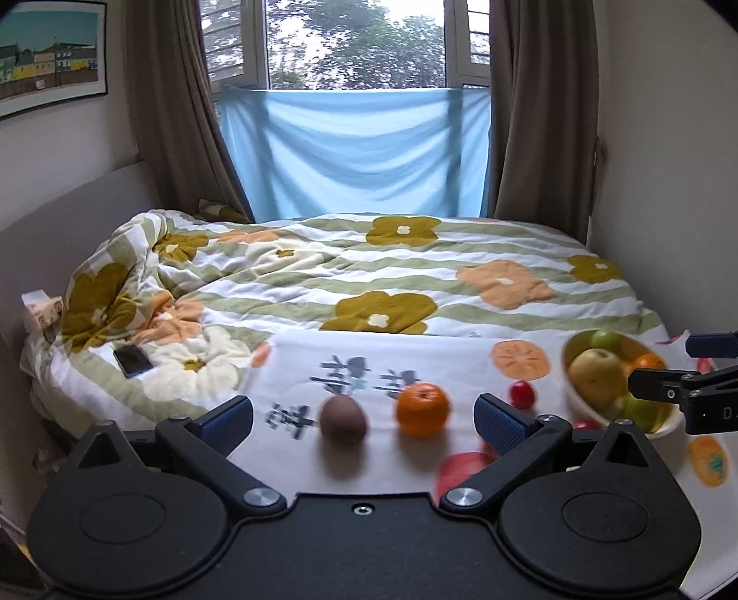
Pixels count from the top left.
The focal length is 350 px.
Input: what depth is the spot at pixel (489, 235) at
(in millimetres) A rough figure will do.
Output: 1202 mm or so.
Input: Taking depth into account, what's the distance between the spot at pixel (96, 375) and the spot at pixel (286, 55)? (in millimetres) A rough figure will do.
Output: roughly 1551 mm
Input: Work out how far the spot at pixel (584, 65) is from the camera's viewpoint. (in millimetres) A rough figure will do.
Output: 959 mm, roughly.
Input: The spot at pixel (316, 196) is less than 1200 mm from camera, true? Answer yes or no.
Output: No.
Input: Given the spot at pixel (651, 253) and the spot at pixel (286, 55), return the one farther from the camera.
Output: The spot at pixel (286, 55) is deeper.
Input: between the spot at pixel (157, 241) and the spot at pixel (96, 375) which is further from camera
Output: The spot at pixel (157, 241), it's more distant.
